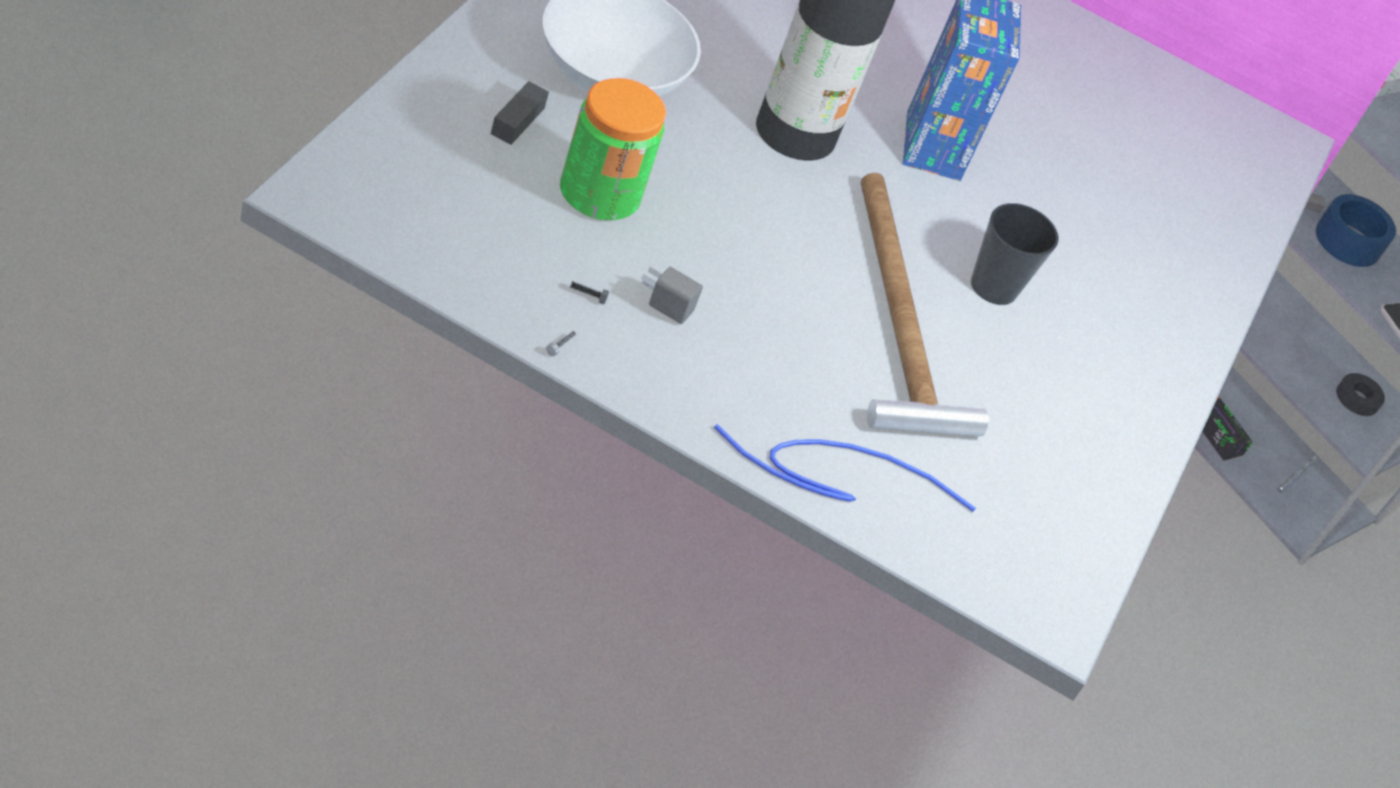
Going straight from the block at (519, 113) to the cup at (1012, 252) covers 0.5 m.
The jar at (613, 149) appears at a camera distance of 1.9 m.
From the viewpoint of this photo, the cup at (1012, 252) is 2.0 m away.
